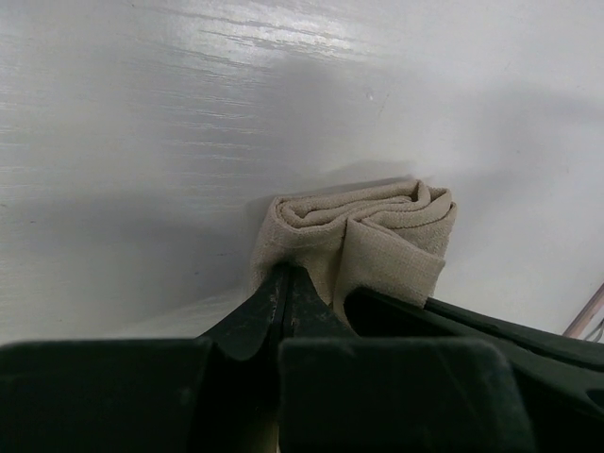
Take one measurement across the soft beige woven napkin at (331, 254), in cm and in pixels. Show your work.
True size ≈ 8.3 cm
Opposite edges: (252, 265), (448, 240)
Size in the image = √((448 - 252)² + (265 - 240)²) = 198 px
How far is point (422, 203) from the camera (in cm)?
15.5
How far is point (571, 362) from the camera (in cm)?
10.1
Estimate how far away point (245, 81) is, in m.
0.11
